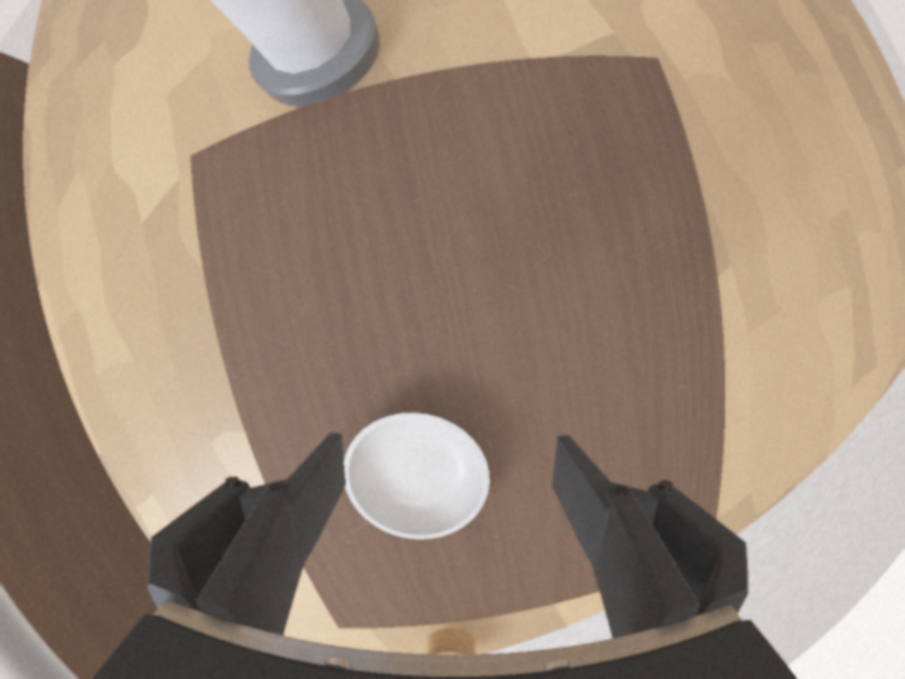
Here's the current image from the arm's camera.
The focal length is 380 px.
> The bowl seen at (x=416, y=476): lateral and vertical shift needed to align the TCP in millimeters?
left by 22; down by 53
> What distance along the pointing axis separates the jaws from the bowl seen at (x=416, y=476) in millimeters?
86
> How far must the jaws travel forward to reach the level of the cylinder seen at (x=450, y=642) in millimeters?
75
> How far forward until the jaws are level with the point at (x=508, y=396) in millimeters?
89
> can u tell if the point at (x=219, y=139) is left or right of gripper
left
